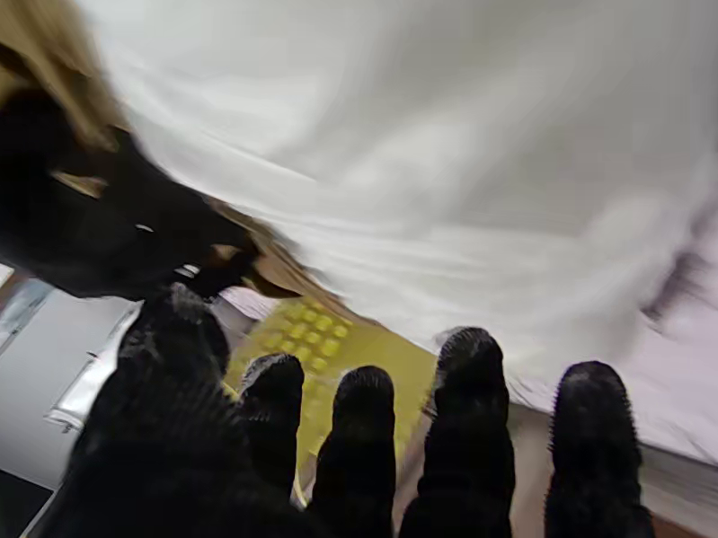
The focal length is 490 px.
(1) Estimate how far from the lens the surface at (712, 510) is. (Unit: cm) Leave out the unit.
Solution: 44
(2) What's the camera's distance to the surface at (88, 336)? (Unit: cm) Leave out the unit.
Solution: 365
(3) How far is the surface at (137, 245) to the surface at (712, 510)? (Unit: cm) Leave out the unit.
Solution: 53
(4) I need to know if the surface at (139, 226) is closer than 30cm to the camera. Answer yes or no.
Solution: yes
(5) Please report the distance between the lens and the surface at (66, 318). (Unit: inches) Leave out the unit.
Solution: 139
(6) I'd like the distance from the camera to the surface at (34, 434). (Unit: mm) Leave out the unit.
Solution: 3601
